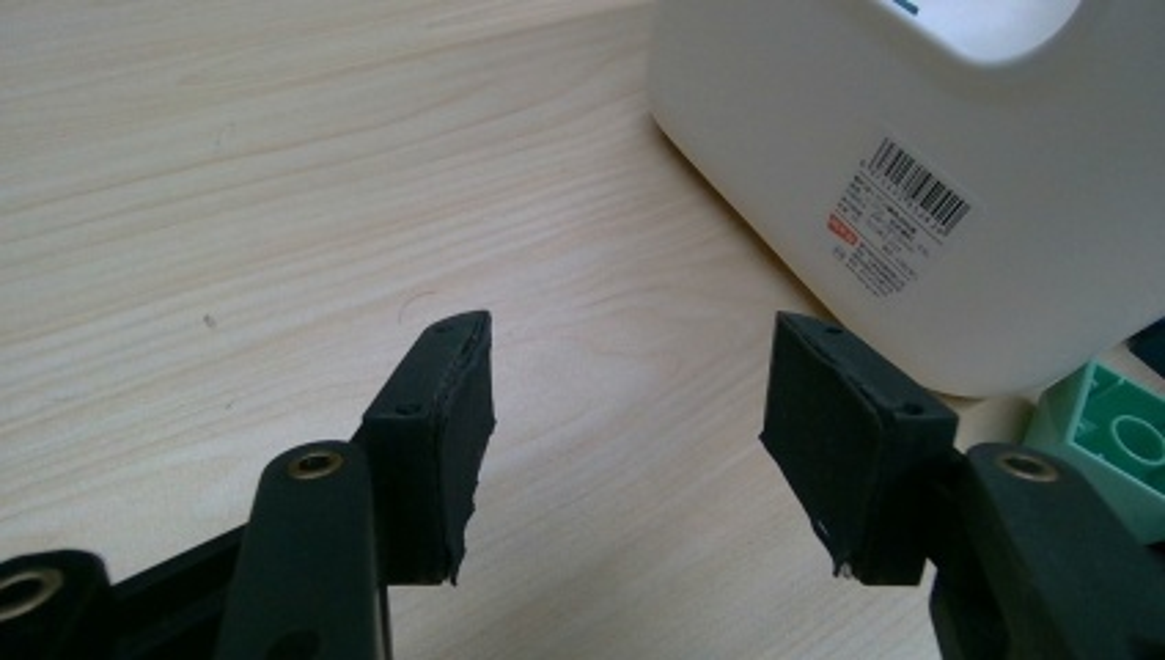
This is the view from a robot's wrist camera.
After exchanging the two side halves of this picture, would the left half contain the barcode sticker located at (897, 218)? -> Yes.
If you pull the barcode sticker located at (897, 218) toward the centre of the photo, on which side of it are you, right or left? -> Left.
